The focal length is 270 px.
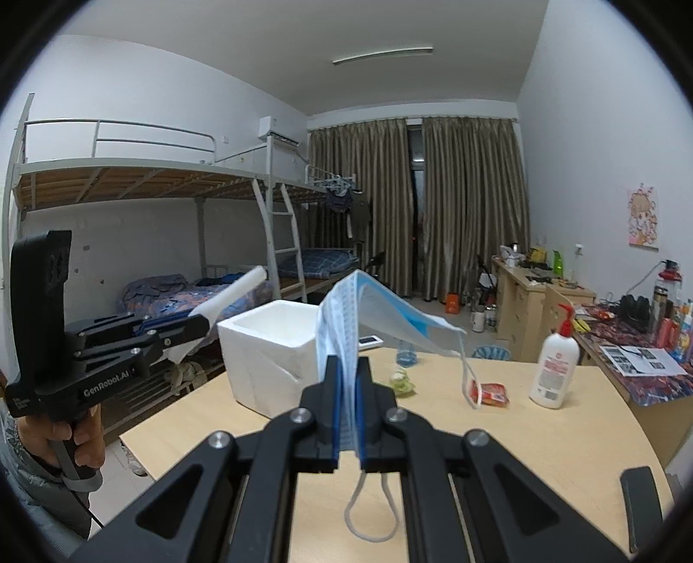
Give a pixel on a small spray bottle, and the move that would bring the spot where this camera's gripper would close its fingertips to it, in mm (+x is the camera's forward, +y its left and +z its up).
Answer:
[407, 353], offset (461, -136, -99)

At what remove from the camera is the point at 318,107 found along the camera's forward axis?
352.5 centimetres

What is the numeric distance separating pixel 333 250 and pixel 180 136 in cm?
269.0

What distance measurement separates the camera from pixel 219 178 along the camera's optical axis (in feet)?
5.470

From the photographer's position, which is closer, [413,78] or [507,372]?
[507,372]

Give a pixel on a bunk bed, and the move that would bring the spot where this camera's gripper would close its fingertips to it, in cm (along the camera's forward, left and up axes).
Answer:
(201, 242), offset (229.6, 151.8, 58.2)

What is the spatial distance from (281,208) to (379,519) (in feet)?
12.276

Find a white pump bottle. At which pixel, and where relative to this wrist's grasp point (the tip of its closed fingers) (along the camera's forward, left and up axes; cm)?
[554,368], offset (22.7, -37.1, -9.7)

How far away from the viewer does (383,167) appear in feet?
11.745

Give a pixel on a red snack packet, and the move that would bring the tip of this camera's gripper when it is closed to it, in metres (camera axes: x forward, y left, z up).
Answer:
(491, 394), offset (0.287, -0.267, -0.150)

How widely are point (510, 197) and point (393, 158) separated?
1.765 metres

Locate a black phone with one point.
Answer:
(640, 497)

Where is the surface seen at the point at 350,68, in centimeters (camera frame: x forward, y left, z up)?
(241.4, -3.3, 282.2)

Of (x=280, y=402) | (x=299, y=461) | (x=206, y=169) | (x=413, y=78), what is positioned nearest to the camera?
(x=299, y=461)

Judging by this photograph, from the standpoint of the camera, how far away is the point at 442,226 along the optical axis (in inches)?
135.37

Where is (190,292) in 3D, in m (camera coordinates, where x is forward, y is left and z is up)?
(1.512, 1.019, 0.011)

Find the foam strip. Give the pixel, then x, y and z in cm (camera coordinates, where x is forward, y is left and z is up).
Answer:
(234, 297), at (20.5, 9.3, -0.2)

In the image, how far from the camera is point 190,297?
1.431 m

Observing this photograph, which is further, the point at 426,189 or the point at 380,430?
the point at 426,189

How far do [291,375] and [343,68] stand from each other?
3.587 metres

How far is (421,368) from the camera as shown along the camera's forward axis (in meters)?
0.576

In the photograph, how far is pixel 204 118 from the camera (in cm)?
210.8

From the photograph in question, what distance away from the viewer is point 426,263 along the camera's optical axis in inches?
143.16
